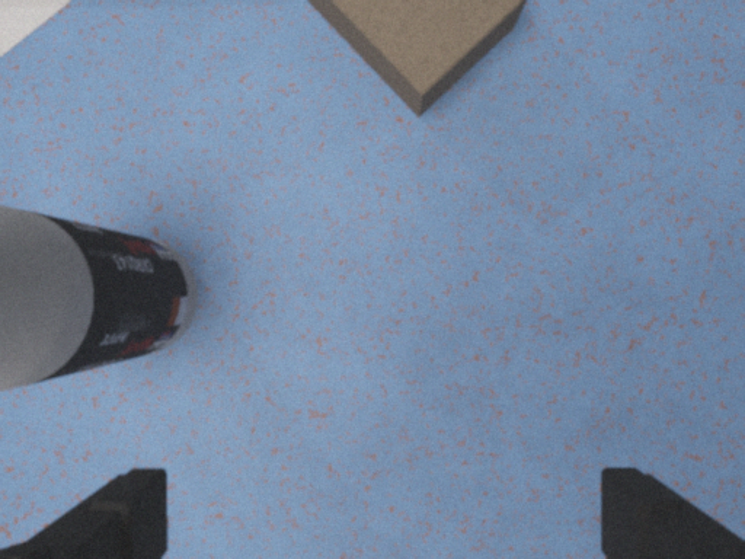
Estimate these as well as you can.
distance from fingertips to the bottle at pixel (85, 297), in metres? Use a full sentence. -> Distance from the claw tips to the bottle at pixel (85, 297) is estimated at 0.106 m.
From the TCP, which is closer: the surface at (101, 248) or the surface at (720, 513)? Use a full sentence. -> Checking the surface at (101, 248) against the surface at (720, 513), the one nearer my gripper is the surface at (101, 248).
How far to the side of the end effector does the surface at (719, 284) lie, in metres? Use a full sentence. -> The horizontal offset in the image from the tool tip to the surface at (719, 284) is 0.151 m right.
